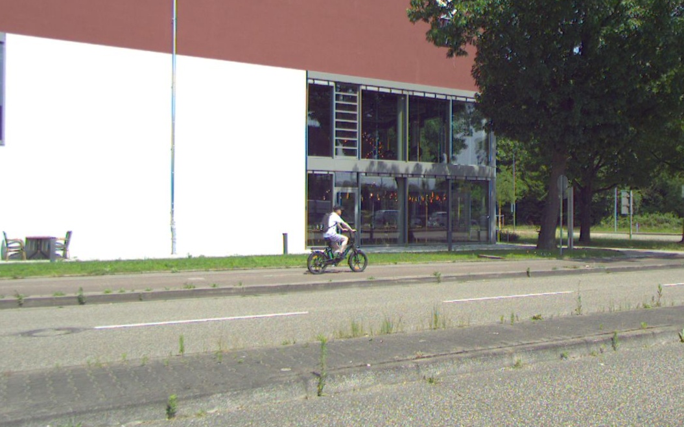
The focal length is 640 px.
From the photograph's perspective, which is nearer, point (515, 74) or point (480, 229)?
point (515, 74)

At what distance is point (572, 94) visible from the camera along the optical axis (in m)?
21.5

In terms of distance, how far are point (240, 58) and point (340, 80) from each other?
440 cm

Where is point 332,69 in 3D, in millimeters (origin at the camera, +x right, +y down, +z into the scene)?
(-374, -5894, 27211)

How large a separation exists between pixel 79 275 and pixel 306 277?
4883 millimetres

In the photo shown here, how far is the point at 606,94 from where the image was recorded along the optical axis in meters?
21.5

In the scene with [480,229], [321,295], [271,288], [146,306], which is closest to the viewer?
[146,306]

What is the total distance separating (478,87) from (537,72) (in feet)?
19.3

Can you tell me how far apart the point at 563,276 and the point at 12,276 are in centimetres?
1237

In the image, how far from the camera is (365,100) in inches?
1308

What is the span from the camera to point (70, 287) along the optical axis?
12.7m

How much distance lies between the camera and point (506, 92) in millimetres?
23995

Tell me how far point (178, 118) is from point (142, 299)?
13.6 metres

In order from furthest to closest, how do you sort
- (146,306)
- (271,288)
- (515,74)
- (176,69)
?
(176,69)
(515,74)
(271,288)
(146,306)

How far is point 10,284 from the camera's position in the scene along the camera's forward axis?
1201 cm

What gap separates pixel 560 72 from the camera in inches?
895

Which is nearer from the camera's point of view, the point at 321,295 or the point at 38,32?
the point at 321,295

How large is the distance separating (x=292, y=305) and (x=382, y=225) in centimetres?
2124

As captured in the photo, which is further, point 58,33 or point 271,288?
point 58,33

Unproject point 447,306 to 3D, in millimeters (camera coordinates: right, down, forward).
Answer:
(1659, 1399, 9965)

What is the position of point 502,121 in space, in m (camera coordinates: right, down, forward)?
(6.25, -3.44, 24.38)

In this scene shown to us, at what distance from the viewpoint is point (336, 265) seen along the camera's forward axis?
16.3 metres

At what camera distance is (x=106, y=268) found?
50.7 ft
